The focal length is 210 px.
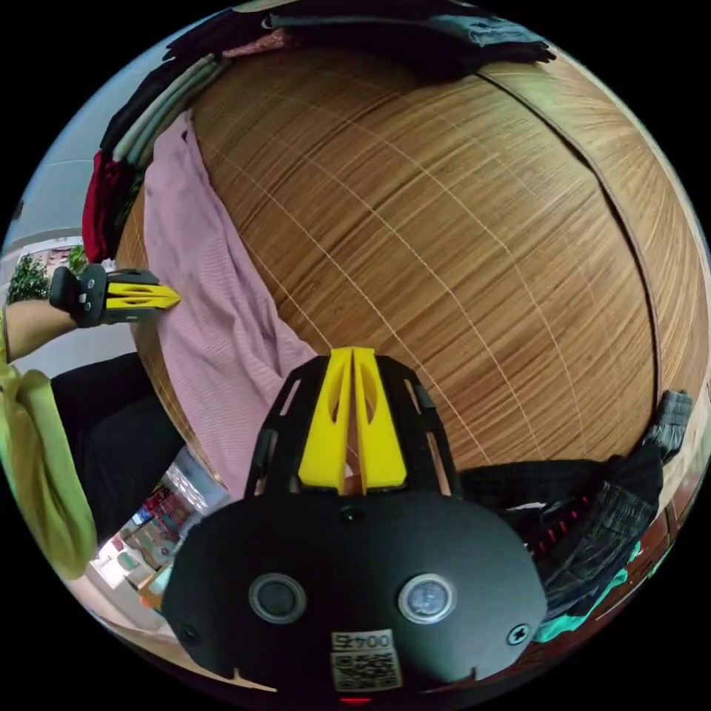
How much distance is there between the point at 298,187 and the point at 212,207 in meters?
0.14

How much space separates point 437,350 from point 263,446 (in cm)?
17.4

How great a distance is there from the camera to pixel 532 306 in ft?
0.52

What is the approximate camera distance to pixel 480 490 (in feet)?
0.70

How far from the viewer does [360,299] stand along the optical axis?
0.20 metres

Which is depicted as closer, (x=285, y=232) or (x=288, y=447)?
(x=288, y=447)

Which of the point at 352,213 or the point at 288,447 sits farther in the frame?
the point at 352,213

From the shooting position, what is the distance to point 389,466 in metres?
0.06

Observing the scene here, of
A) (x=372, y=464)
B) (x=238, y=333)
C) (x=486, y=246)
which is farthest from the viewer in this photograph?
(x=238, y=333)

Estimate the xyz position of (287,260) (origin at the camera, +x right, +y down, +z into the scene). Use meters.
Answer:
(-0.075, -0.110, 0.201)

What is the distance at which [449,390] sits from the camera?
20.2 centimetres

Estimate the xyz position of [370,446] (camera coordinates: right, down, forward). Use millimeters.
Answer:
(5, 29, 68)

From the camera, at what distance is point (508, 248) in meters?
0.15

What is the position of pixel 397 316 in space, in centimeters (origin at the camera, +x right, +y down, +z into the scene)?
(3.9, -4.3, 19.3)

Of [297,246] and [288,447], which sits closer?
[288,447]

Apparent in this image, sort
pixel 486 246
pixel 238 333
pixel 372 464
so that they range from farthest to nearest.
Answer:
pixel 238 333 → pixel 486 246 → pixel 372 464

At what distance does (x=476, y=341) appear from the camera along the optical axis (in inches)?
7.21

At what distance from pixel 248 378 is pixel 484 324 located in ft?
0.89

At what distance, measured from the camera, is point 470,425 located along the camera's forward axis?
0.21 metres

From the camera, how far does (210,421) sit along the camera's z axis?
0.28 m

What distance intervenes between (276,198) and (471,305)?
24.0 cm

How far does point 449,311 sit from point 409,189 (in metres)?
0.12

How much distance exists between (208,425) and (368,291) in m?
0.32
